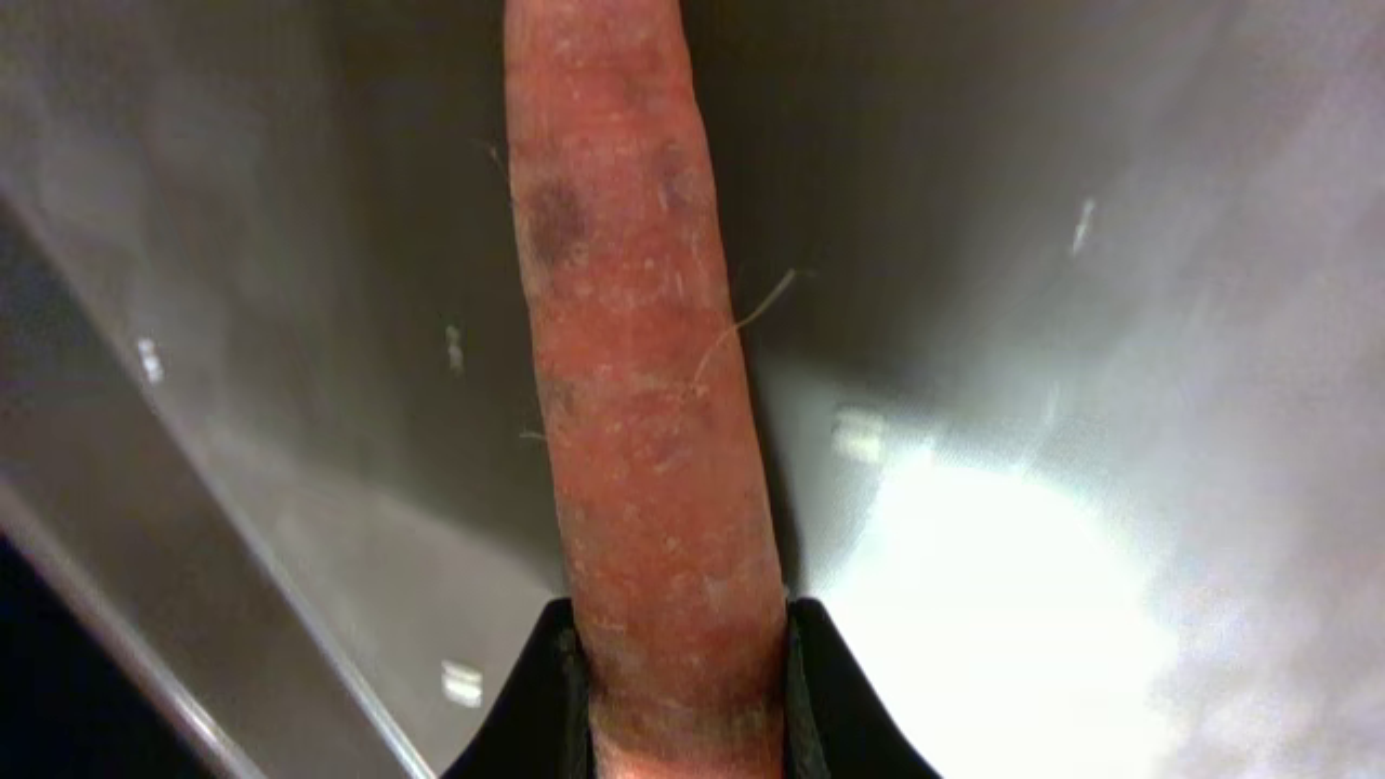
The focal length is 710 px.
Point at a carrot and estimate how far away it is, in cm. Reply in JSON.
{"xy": [613, 191], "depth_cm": 6.7}
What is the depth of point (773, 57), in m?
0.070
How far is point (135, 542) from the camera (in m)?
0.099
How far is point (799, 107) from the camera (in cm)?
7.2
